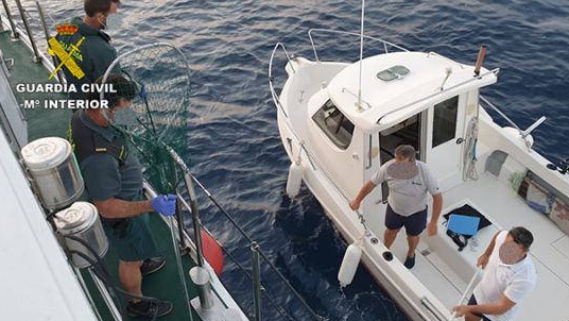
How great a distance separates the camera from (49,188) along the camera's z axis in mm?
3271

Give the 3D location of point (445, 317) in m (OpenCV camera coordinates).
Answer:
(1.87, 1.82, 6.06)

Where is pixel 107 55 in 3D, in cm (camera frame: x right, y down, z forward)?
(-192, -113, 571)

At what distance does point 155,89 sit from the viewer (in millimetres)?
5708

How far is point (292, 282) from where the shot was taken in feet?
25.6

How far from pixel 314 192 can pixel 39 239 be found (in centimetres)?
628

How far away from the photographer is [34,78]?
834cm

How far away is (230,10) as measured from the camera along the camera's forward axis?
14649 mm

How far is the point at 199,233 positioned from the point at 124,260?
803 mm

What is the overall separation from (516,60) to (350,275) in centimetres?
779

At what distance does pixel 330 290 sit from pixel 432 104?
3.02 m

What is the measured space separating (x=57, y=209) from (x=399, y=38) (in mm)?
11136

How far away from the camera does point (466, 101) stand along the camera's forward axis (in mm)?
7357

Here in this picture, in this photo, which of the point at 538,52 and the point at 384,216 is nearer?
the point at 384,216

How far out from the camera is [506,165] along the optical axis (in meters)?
8.14

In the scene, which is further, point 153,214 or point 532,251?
point 532,251

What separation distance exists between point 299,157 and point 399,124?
1.63 m

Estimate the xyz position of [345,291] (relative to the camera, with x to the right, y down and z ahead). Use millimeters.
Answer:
(884, 1900, 7565)

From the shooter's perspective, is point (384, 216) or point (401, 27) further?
point (401, 27)

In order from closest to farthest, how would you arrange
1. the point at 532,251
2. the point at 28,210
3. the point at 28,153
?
the point at 28,210
the point at 28,153
the point at 532,251

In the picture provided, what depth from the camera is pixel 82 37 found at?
5.62 metres

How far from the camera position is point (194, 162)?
995 cm

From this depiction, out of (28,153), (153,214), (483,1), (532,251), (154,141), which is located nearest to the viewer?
(28,153)
